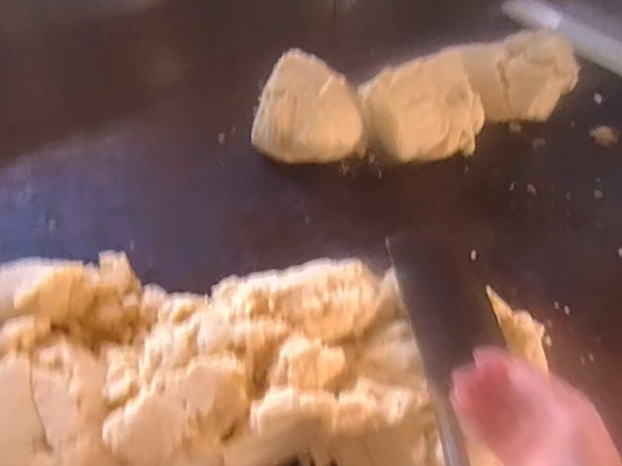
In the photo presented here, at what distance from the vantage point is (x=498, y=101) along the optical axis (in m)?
1.03

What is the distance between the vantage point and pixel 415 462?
0.50m

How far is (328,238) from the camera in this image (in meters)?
0.86

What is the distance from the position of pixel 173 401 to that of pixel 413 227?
1.647 ft

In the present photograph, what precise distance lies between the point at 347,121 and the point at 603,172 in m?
0.46

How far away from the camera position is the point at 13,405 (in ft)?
1.71

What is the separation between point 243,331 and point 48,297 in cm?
23.0

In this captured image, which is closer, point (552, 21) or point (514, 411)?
point (514, 411)

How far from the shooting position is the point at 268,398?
1.643ft

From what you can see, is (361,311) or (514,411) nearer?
(514,411)

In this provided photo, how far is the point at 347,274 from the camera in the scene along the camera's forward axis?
24.49 inches

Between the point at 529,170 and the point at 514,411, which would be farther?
the point at 529,170

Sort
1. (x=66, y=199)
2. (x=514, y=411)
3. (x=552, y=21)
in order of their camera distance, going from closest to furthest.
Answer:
(x=514, y=411) < (x=66, y=199) < (x=552, y=21)

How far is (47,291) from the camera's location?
60.5 cm

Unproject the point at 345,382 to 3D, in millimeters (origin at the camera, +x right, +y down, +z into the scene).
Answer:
(34, 150, 547)

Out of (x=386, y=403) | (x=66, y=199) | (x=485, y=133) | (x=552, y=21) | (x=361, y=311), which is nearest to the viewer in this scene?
(x=386, y=403)

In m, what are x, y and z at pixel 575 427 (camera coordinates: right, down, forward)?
(0.184, 0.135, 0.380)

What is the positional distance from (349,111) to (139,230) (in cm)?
39.2

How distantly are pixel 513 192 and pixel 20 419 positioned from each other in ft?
2.57

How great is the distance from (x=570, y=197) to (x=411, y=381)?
0.56m

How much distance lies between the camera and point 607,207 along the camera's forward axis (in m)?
0.93

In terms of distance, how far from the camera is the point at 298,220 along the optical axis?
0.87 m

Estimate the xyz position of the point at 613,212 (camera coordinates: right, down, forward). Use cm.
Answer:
(51.1, -3.4, 92.4)
